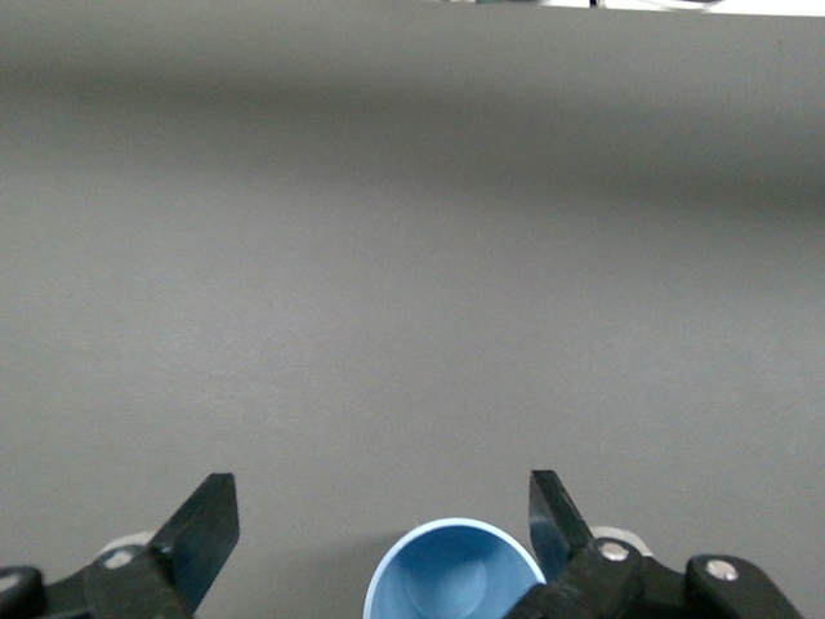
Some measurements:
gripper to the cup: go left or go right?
Right.
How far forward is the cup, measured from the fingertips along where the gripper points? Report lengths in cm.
12.2 cm.
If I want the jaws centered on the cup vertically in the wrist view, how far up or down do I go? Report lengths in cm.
Down 9.9 cm.
